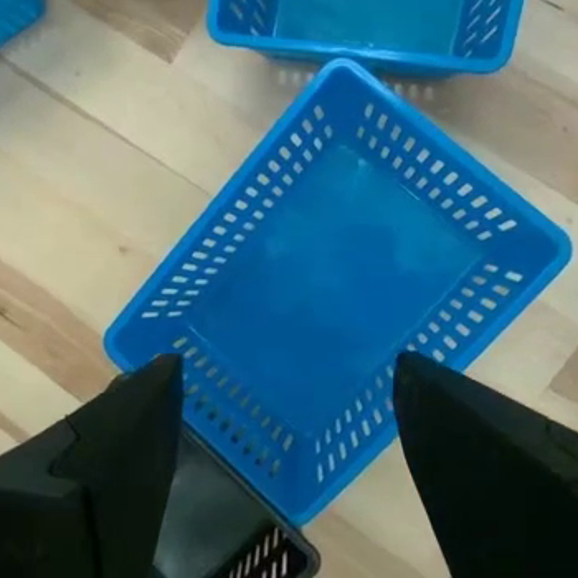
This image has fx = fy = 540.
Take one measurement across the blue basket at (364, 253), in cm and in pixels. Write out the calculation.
True size ≈ 15.2 cm
Opposite edges: (206, 440), (459, 149)
Apparent size = √((459 - 206)² + (440 - 149)²) = 386 px
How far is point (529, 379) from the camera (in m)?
0.247
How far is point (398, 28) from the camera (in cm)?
25.0
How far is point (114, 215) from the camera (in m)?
0.285
